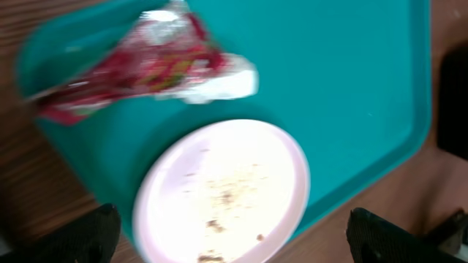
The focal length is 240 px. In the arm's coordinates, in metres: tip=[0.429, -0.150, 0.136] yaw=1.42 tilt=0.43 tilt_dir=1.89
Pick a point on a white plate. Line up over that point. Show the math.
White plate: pixel (231, 142)
Spot straight below the gripper: (176, 131)
Offset right in the image: about 0.051 m
Offset up in the image: about -0.014 m
Image right, in the arm's axes = (cos(yaw), sin(yaw)) = (cos(1.42), sin(1.42)) = (0.150, 0.989)
Image up, in the arm's axes = (-sin(yaw), cos(yaw)) = (-0.989, 0.150)
Move = offset right * image right + offset up * image up = 0.051 * (0.150, 0.989) + (-0.014) * (-0.989, 0.150) = (0.021, 0.048) m
New position = tip + move = (0.429, -0.150) + (0.021, 0.048) = (0.450, -0.102) m
Distance to move = sqrt(0.021^2 + 0.048^2) = 0.052 m
Lined up already (within 0.02 m)? 0.052 >= 0.02, so no
